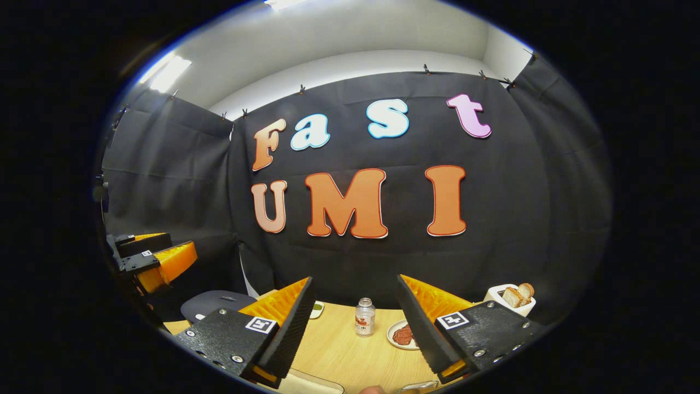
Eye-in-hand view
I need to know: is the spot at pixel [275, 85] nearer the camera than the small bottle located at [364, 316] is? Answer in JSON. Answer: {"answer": false}
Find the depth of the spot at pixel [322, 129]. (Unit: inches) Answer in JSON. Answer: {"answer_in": 31.9}
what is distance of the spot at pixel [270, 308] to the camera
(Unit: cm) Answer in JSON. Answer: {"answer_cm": 8.8}
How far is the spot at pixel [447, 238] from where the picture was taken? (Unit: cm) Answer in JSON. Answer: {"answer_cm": 61.5}
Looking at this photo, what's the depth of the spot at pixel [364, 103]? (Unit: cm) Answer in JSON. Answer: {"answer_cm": 74.8}
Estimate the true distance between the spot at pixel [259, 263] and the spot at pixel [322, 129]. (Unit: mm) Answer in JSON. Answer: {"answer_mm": 1080}
